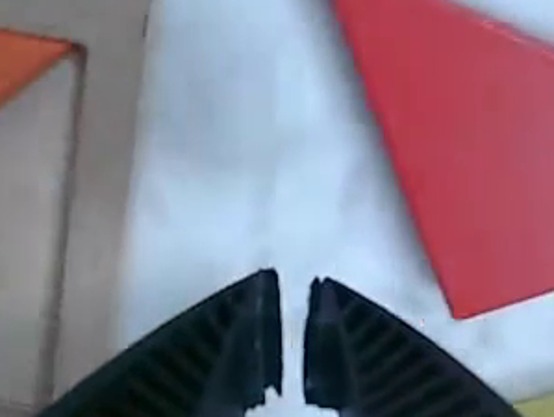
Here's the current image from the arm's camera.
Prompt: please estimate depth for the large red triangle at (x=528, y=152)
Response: approx. 12.9 cm

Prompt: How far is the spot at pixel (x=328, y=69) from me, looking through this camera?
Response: approx. 13.7 cm

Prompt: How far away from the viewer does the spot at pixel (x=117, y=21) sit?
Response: approx. 13.0 cm

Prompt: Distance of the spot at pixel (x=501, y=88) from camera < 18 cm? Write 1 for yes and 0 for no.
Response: 1

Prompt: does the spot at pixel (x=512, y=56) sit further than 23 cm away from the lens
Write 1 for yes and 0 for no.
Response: 0

